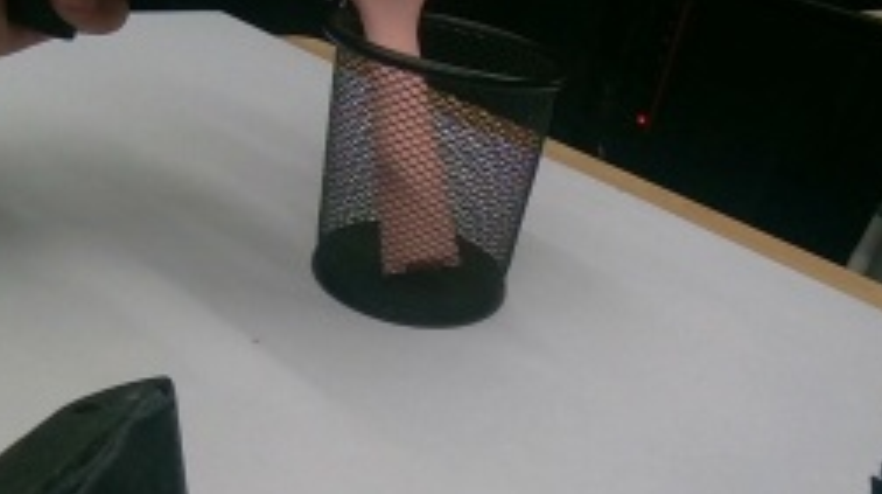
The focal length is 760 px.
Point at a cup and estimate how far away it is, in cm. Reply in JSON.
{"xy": [439, 117], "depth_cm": 25.4}
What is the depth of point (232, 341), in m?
0.263
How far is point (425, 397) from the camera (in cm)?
25.9
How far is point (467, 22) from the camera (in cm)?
31.0
